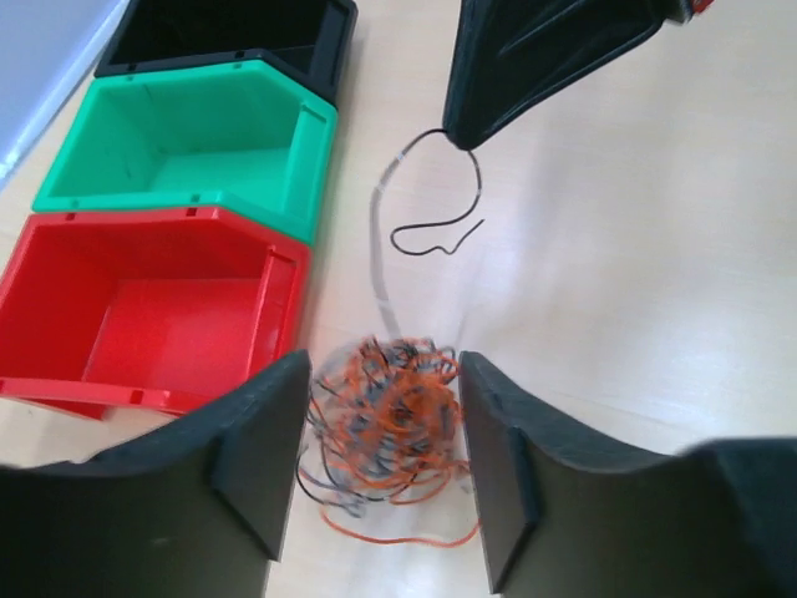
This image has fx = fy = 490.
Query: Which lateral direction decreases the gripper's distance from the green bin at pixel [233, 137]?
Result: left
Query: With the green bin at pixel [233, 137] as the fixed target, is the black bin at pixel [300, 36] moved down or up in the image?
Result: down
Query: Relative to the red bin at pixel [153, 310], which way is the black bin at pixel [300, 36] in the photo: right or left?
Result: right
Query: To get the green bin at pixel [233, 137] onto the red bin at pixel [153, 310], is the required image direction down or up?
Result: down
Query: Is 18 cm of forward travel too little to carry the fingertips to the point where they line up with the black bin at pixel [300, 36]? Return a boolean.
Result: true
